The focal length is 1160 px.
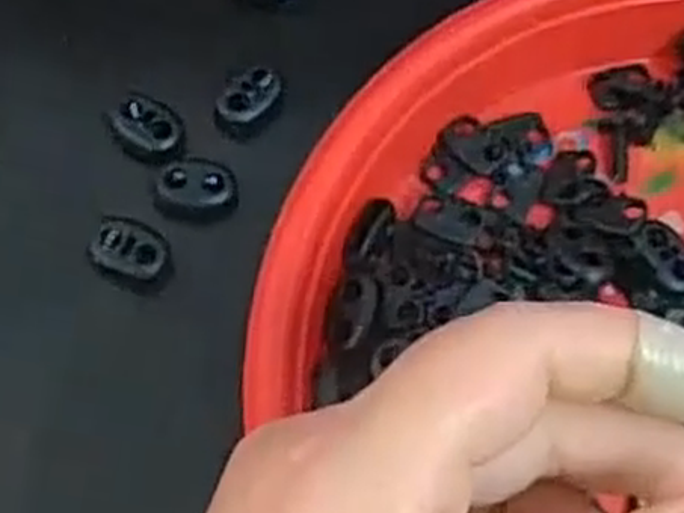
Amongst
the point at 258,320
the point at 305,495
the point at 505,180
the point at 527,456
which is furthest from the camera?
the point at 505,180

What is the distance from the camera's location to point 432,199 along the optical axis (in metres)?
0.312

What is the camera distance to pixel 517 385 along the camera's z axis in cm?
19.5

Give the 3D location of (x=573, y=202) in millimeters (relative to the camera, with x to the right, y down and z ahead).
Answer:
(61, -14, 310)

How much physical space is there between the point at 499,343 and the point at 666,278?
11.6 cm

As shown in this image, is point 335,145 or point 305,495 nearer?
point 305,495

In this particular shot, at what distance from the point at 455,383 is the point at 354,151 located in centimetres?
11.1

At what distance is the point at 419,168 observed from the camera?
316 mm

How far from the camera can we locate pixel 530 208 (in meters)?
0.312

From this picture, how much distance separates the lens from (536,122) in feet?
1.057

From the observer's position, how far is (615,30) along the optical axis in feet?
1.098

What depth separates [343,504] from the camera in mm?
185

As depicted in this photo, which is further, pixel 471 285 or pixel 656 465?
pixel 471 285

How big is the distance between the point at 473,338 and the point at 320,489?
3.6cm

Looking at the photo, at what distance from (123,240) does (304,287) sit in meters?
0.053

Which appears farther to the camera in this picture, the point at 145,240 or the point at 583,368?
the point at 145,240

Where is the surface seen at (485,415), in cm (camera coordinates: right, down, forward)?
(2.4, 2.6, 19.3)

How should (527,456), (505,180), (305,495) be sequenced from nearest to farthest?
(305,495), (527,456), (505,180)

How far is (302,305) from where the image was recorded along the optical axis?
279mm

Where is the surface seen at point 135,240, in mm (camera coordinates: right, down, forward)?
(-54, -4, 298)

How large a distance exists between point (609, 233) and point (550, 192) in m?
0.022

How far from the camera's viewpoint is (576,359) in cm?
20.1

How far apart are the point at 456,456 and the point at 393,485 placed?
0.49 inches
